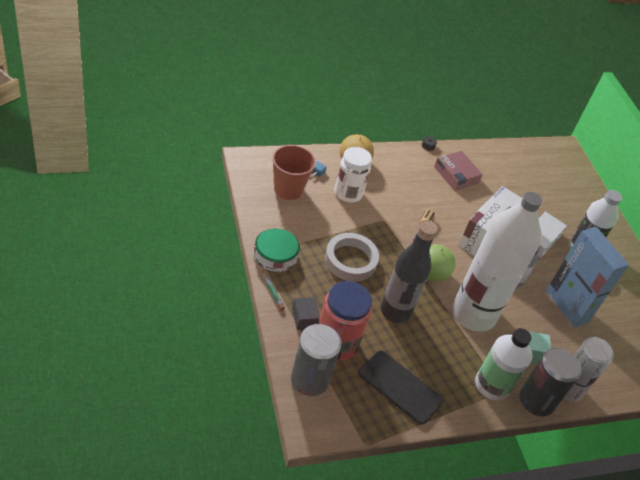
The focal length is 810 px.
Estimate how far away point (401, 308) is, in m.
1.452
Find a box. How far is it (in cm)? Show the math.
Pixel: (458, 170)
Opposite edges: (445, 155), (470, 185)
Apparent size = √((470 − 445)² + (185 − 155)²) = 39 px
Actual size ≈ 8.6 cm
Distance = focal length × actual size / apparent size = 810 × 8.6 / 39 = 178.6 cm
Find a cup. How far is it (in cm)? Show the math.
Pixel: (294, 164)
Opposite edges: (294, 145), (294, 199)
Apparent size = 199 − 145 = 54 px
Actual size ≈ 10.9 cm
Distance = focal length × actual size / apparent size = 810 × 10.9 / 54 = 163.5 cm
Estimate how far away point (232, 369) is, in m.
2.312
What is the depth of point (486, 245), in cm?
137.3
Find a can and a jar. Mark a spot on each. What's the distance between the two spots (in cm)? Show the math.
Can: at (276, 249), depth ≈ 150.8 cm
Jar: at (353, 174), depth ≈ 160.3 cm
Difference across the image ≈ 20.8 cm
Depth difference = 160.3 − 150.8 = 9.5 cm
Total distance = √(difference across the image² + depth difference²) = √(20.8² + 9.5²) = 22.9 cm
